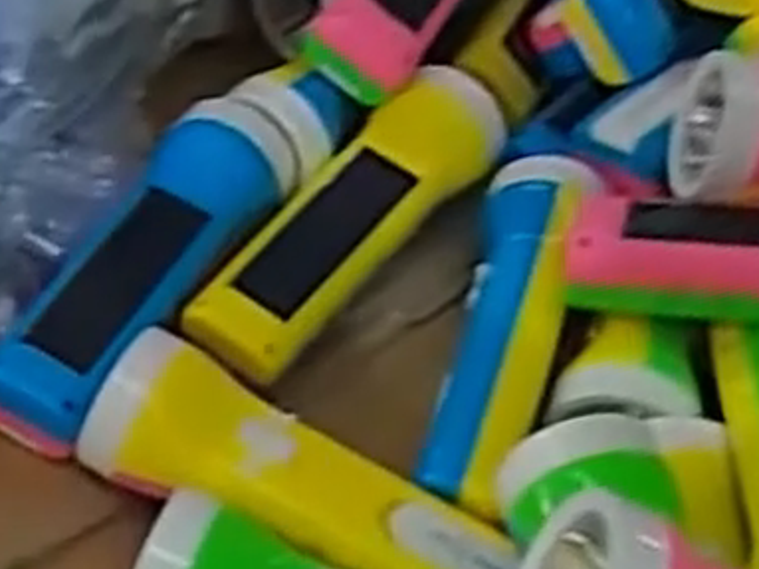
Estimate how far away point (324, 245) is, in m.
0.541
